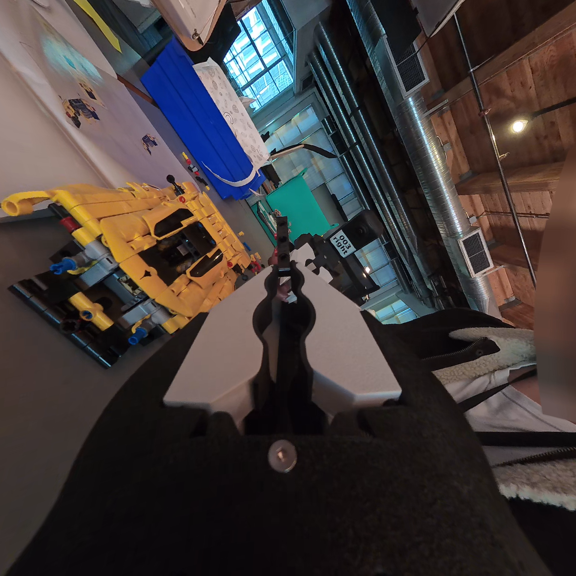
Estimate the real-world distance between the surface at (338, 325) and the surface at (34, 384). Answer in centimetres.
Answer:
13.6
How far off is the surface at (456, 484) from whoever took this picture? Answer in centimetres.
Answer:
4.8
Need the closer of the surface at (468, 383) and the surface at (34, 384) to the camera.
Answer:
surface at (34, 384)
Judge whether the surface at (338, 325) lies more than 20 cm away from the camera.
Answer:
no
distance from the surface at (494, 241) to the surface at (412, 100)? Answer in centimetres.
Answer:
268.2
Tell me the distance from the camera to the surface at (494, 241). Answer in centimetres.
Answer:
405.5
